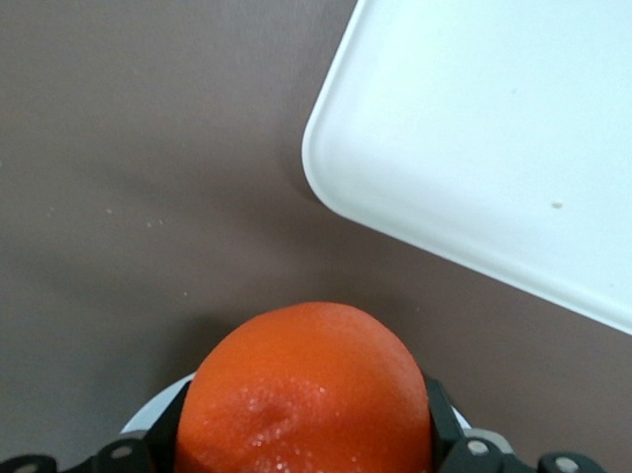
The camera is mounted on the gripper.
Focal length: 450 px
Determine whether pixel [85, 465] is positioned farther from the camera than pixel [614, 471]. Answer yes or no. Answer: No
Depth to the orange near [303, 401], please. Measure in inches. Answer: Roughly 4.4 inches
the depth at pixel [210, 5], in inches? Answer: Roughly 8.2 inches
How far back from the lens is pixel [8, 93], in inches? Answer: Roughly 8.7 inches
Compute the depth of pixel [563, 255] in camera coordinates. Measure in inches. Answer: Roughly 9.5 inches
